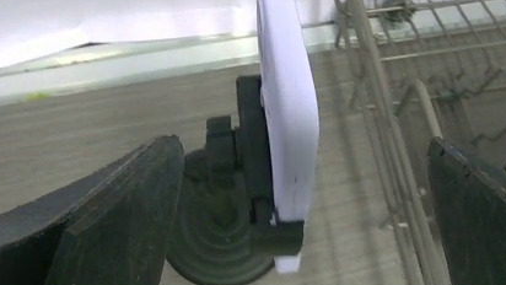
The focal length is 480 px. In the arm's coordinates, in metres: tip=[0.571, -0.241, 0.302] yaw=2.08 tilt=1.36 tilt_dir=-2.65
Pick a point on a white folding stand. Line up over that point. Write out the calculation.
White folding stand: at (285, 71)
Where the gripper would land: (302, 161)
Gap right in the image ≈ -0.006 m
Gap up in the image ≈ 0.024 m
Image right, in the arm's axes = (cos(yaw), sin(yaw)) = (cos(2.08), sin(2.08)) = (-0.487, 0.873)
Image up, in the arm's axes = (-sin(yaw), cos(yaw)) = (-0.873, -0.487)
Move = gap right × image right + gap up × image up = -0.006 × (-0.487, 0.873) + 0.024 × (-0.873, -0.487) = (-0.018, -0.017) m
New position = tip + move = (0.571, -0.241) + (-0.018, -0.017) = (0.553, -0.258) m
Distance to move = √((-0.018)² + (-0.017)²) = 0.025 m
Already lined up (within 0.02 m)? 0.025 ≥ 0.02, so no
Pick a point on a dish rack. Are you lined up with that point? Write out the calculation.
Dish rack: at (499, 4)
Where the gripper would land: (302, 161)
Gap right in the image ≈ 0.223 m
Gap up in the image ≈ 0.262 m
Image right, in the arm's axes = (cos(yaw), sin(yaw)) = (cos(2.08), sin(2.08)) = (-0.487, 0.873)
Image up, in the arm's axes = (-sin(yaw), cos(yaw)) = (-0.873, -0.487)
Move = gap right × image right + gap up × image up = 0.223 × (-0.487, 0.873) + 0.262 × (-0.873, -0.487) = (-0.337, 0.067) m
New position = tip + move = (0.571, -0.241) + (-0.337, 0.067) = (0.234, -0.174) m
Distance to move = √((-0.337)² + 0.067²) = 0.344 m
Lined up (within 0.02 m)? 0.344 ≥ 0.02, so no
